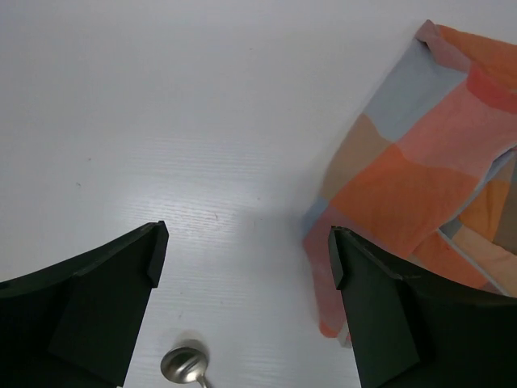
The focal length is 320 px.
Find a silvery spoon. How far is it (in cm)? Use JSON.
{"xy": [184, 364], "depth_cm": 34.1}
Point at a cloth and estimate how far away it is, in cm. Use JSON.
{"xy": [420, 162], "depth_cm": 34.1}
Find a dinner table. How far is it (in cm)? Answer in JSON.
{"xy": [161, 121], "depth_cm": 37.0}
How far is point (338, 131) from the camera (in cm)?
35.9
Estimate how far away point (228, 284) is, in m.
0.353
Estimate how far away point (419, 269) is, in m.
0.091
